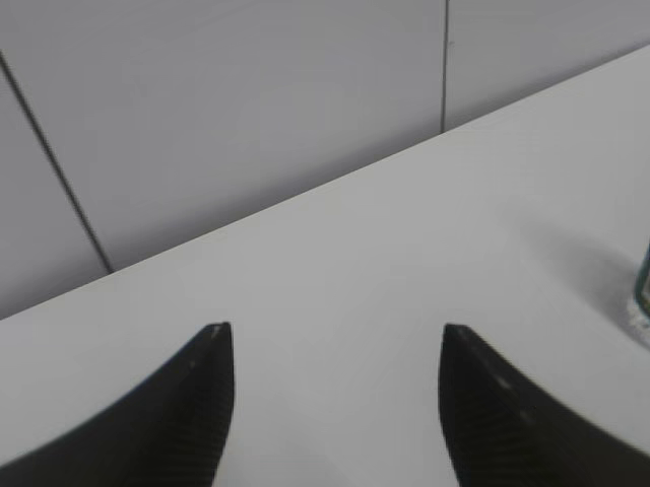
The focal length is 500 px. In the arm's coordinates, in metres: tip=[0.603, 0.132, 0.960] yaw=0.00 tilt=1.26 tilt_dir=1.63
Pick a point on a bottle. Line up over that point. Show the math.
Bottle: pixel (642, 285)
Spot straight below the gripper: below the picture
Offset right in the picture ≈ 0.175 m
Offset up in the picture ≈ 0.155 m
Picture right, in the arm's axes = (cos(yaw), sin(yaw)) = (cos(0.00), sin(0.00)) = (1.000, 0.000)
Picture up, in the arm's axes = (-sin(yaw), cos(yaw)) = (0.000, 1.000)
Move = offset right × picture right + offset up × picture up = 0.175 × (1.000, 0.000) + 0.155 × (0.000, 1.000) = (0.175, 0.155) m
Target = tip + move = (0.603, 0.132) + (0.175, 0.155) = (0.778, 0.287) m
Distance to move = √(0.175² + 0.155²) = 0.234 m
Already lined up (within 0.02 m)? 0.234 ≥ 0.02, so no
